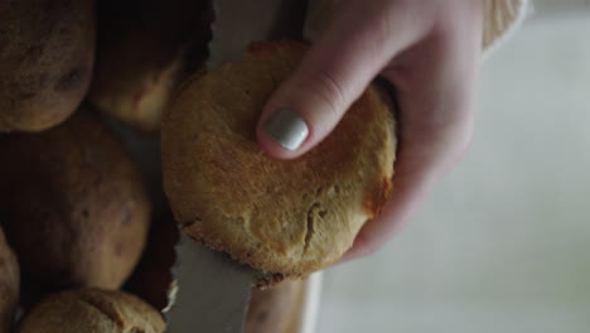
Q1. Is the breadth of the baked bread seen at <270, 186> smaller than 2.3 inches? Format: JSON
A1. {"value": false}

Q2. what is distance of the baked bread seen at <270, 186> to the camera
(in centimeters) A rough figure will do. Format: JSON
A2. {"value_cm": 33}

